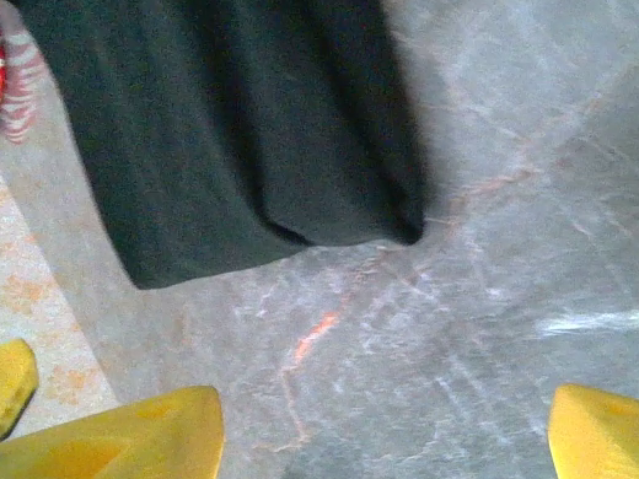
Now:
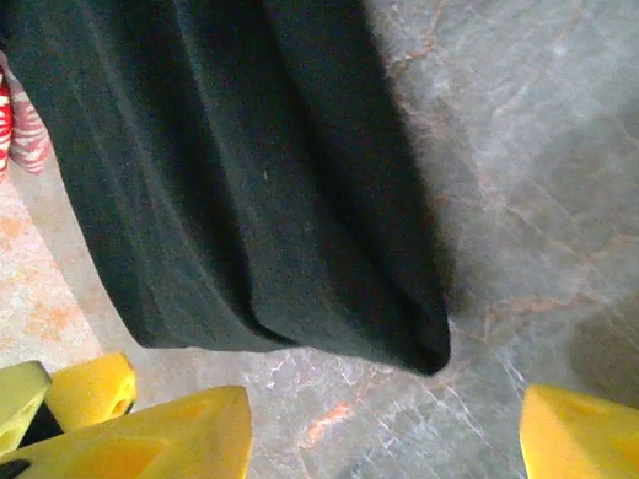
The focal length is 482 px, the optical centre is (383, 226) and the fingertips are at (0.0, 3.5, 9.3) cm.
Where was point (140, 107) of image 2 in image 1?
[179, 36]
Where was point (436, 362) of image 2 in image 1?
[412, 235]
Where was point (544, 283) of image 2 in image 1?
[496, 164]
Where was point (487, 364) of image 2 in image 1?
[452, 244]
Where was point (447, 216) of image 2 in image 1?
[426, 121]
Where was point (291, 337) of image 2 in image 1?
[300, 231]
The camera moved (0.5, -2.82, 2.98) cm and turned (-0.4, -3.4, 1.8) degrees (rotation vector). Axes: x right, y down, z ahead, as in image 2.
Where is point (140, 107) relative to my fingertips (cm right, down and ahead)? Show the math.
Same point in image 1: (179, 36)
Lens distortion: small
Without the rotation = (179, 36) rotated by (0.4, 3.4, -1.8) degrees = (206, 42)
Shift in x = 206 - 140 = 66 px
Pixels from centre = 206 - 383 = -177 px
Depth = (focal length * move right - pixels from centre * move ahead) / shift = (482 * 0.5 - (-177) * 2.98) / 66 = (241 - (-527.46)) / 66 = 768.46 / 66 = 11.6 cm
Right of the camera = (x - centre x) * depth / focal length = (140 - 383) * 11.6 / 482 = -5.8 cm
Down from the camera = (y - centre y) * depth / focal length = (107 - 226) * 11.6 / 482 = -2.9 cm
Offset = (right, down, depth) - fingertips = (-5.8, -2.9, 11.6) - (0.0, 3.5, 9.3) = (-5.8, -6.4, 2.3) cm
Between the fingers? no
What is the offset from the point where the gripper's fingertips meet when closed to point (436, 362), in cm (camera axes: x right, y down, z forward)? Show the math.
Same point in image 1: (412, 235)
Lens distortion: small
Without the rotation = (412, 235) rotated by (0.4, 3.4, -1.8) degrees = (441, 230)
Shift in y = 230 - 362 = -132 px
Pixels from centre = 230 - 226 = 4 px
Depth = (focal length * move down - pixels from centre * move ahead) / shift = (482 * (-2.82) - 4 * 2.98) / (-132) = (-1359.24 - 11.92) / (-132) = -1371.16 / (-132) = 10.4 cm
Right of the camera = (x - centre x) * depth / focal length = (436 - 383) * 10.4 / 482 = 1.1 cm
Down from the camera = (y - centre y) * depth / focal length = (362 - 226) * 10.4 / 482 = 2.9 cm
Offset = (right, down, depth) - fingertips = (1.1, 2.9, 10.4) - (0.0, 3.5, 9.3) = (1.1, -0.6, 1.1) cm
Between the fingers? maybe
